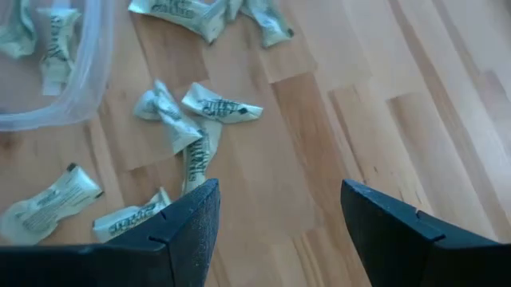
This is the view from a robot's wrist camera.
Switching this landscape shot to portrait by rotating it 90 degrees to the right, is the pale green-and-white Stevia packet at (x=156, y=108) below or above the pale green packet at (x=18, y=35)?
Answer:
below
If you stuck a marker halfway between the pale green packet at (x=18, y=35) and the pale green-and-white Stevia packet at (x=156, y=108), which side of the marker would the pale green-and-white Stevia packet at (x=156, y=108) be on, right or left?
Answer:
right
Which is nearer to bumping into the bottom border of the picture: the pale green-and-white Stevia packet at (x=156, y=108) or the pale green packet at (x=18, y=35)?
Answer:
the pale green-and-white Stevia packet
